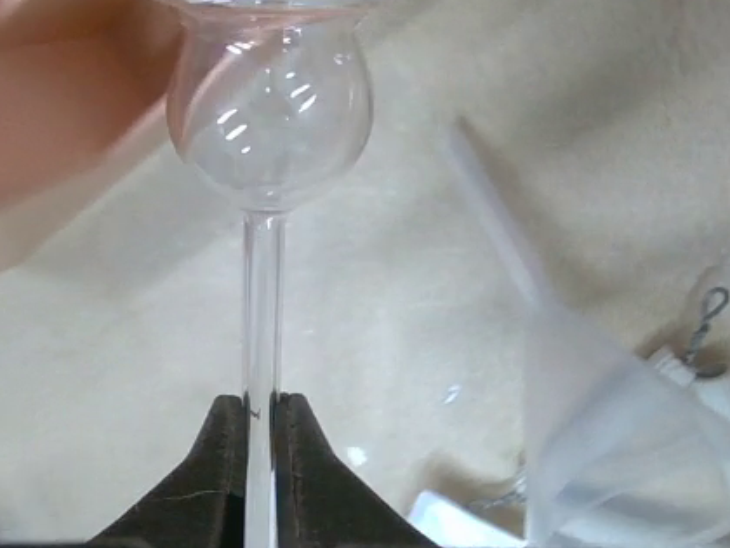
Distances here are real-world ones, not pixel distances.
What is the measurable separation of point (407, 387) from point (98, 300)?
99 millimetres

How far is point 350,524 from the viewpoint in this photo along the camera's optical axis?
0.273ft

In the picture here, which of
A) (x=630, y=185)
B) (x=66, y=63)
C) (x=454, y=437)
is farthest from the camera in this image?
(x=454, y=437)

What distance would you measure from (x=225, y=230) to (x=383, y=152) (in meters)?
0.050

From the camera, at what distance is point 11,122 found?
0.138m

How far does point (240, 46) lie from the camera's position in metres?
0.125

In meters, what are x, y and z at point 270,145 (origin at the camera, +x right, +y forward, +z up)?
(-0.016, 0.128, 0.021)

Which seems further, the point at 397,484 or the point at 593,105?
the point at 397,484

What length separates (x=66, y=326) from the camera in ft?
0.771

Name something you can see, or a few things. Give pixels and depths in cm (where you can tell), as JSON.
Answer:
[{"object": "round bulb", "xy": [268, 96], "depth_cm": 12.6}, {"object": "clear funnel", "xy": [633, 427]}]

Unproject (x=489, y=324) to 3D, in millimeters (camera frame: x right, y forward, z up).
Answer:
(32, 206, -14)

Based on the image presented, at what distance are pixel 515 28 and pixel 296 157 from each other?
0.077 m

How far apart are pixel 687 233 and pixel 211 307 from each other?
127 millimetres

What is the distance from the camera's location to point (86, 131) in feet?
0.523

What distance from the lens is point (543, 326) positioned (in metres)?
0.203

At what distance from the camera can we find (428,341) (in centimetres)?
21.1

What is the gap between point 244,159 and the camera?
0.128m

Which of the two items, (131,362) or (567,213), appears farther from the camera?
(131,362)
